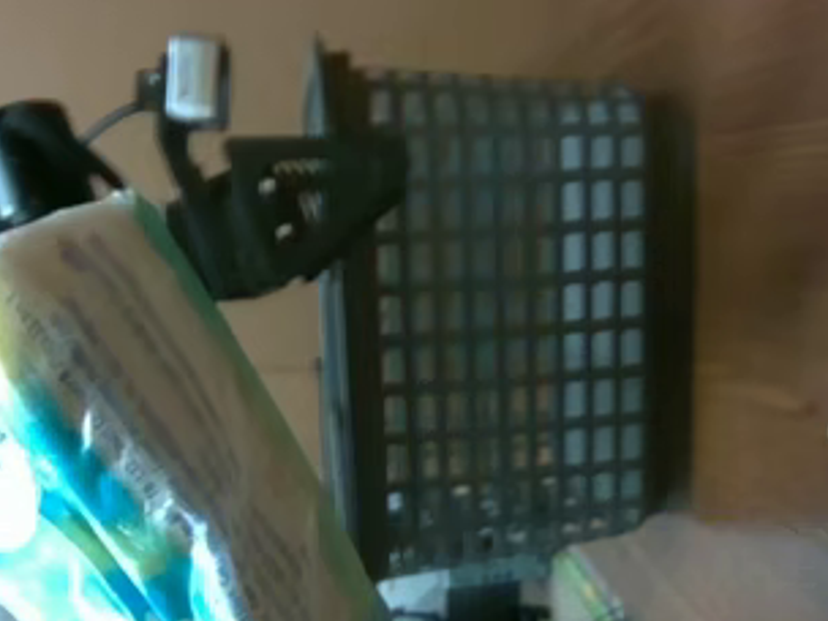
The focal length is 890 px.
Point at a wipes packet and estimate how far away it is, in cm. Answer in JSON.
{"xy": [104, 475], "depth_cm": 8.8}
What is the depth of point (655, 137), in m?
0.65
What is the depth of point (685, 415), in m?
0.68
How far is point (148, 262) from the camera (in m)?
0.10
